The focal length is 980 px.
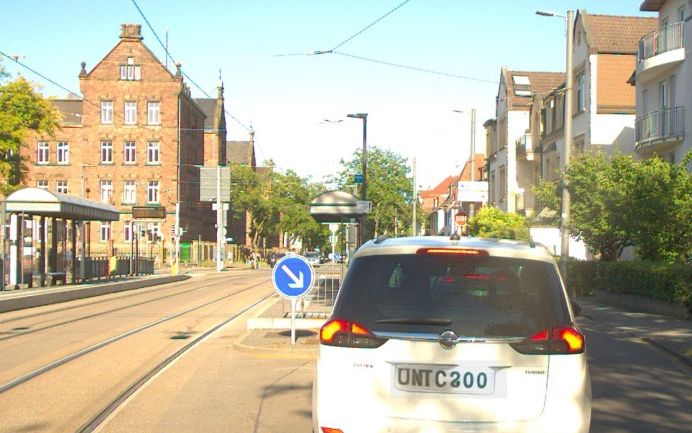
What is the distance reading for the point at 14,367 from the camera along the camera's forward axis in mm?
13164

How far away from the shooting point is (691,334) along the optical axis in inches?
726

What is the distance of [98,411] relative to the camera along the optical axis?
377 inches

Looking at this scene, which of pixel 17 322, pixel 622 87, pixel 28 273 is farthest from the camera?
pixel 622 87

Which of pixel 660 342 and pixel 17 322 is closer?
pixel 660 342

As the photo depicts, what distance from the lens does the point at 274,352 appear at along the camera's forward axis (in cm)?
1453

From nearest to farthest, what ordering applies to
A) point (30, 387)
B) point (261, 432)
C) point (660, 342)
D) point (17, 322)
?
point (261, 432)
point (30, 387)
point (660, 342)
point (17, 322)

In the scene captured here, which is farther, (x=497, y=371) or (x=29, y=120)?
(x=29, y=120)

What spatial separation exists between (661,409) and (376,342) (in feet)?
17.7

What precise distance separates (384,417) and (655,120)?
3480 centimetres

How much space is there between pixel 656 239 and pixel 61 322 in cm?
1690

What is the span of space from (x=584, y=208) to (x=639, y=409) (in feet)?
83.0

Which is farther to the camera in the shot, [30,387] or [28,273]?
[28,273]

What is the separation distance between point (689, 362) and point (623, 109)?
3647 cm

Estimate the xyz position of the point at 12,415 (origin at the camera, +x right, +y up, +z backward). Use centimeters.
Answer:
(-312, -179, -933)

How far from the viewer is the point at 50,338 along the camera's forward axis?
1750cm

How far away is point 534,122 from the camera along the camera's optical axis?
6584 cm

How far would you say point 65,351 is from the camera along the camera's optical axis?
15450 mm

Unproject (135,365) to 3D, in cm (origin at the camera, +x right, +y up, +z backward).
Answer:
(-286, -194, -1347)

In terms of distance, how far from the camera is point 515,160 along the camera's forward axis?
66.7m

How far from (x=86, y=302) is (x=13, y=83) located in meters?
33.3

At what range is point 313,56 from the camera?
839 inches

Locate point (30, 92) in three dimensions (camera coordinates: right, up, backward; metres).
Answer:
(-18.02, 6.72, -57.45)
